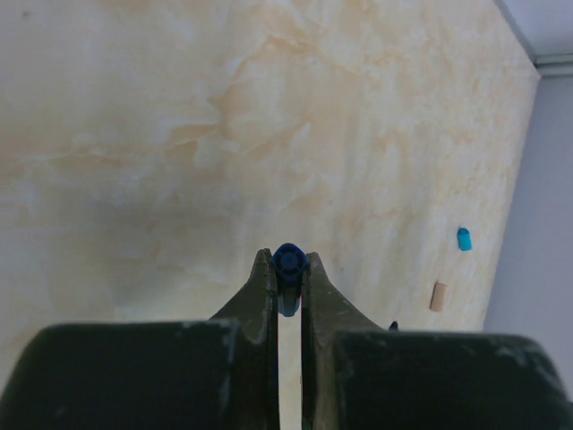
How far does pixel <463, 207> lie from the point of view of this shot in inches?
15.4in
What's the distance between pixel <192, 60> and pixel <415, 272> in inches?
10.9in
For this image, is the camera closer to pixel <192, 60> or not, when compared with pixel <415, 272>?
yes
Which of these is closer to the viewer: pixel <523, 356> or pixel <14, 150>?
pixel <523, 356>
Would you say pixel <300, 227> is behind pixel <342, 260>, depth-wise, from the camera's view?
no
